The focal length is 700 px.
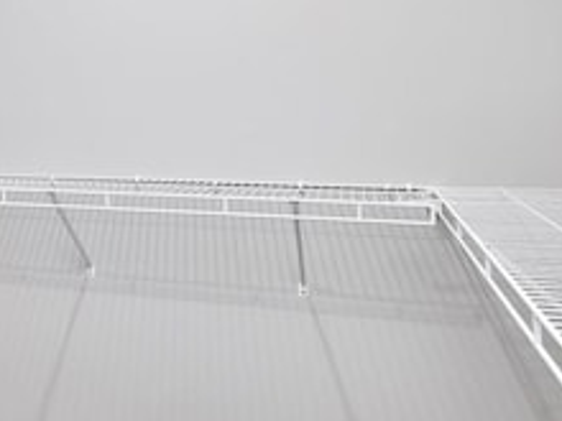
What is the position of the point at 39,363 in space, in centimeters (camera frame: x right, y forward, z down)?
(-77, 219, 49)

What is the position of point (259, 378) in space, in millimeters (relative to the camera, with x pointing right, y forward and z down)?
(-85, 2115, 465)

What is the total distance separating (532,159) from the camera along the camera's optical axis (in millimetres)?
1944

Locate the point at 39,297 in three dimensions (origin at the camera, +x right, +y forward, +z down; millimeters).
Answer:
(-762, 2154, 284)

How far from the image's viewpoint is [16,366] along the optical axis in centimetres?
220

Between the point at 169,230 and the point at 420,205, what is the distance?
70 centimetres

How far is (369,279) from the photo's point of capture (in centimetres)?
204

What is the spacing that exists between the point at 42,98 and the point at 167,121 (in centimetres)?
41

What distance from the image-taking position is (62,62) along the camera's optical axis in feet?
6.59

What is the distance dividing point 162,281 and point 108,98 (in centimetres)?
57

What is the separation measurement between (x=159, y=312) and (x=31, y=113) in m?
0.72

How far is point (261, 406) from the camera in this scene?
6.98ft

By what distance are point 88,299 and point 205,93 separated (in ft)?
2.43

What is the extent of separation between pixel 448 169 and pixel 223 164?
0.57 m

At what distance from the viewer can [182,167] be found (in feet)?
6.66

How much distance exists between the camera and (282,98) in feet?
6.46

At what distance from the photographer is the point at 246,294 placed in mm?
2076

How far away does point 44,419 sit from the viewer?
2212 mm
